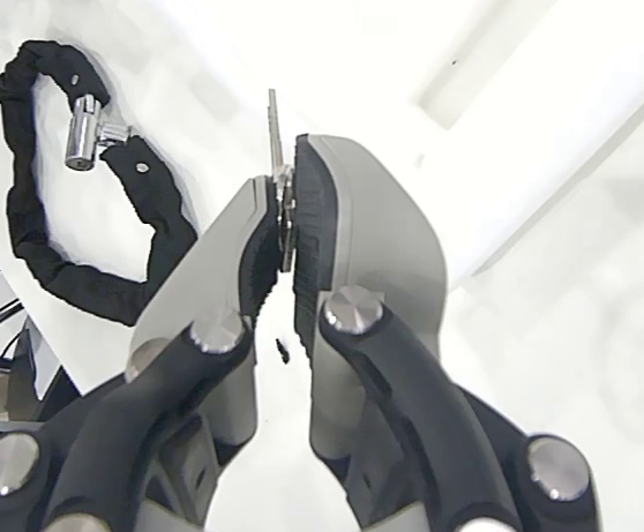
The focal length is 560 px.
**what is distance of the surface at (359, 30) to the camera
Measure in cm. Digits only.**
23

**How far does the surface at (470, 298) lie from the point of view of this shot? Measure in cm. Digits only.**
27

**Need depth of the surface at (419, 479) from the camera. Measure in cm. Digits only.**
7

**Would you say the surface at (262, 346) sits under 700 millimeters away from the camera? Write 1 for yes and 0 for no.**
1

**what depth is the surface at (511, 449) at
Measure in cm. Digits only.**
8

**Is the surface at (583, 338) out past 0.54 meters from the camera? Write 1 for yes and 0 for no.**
0

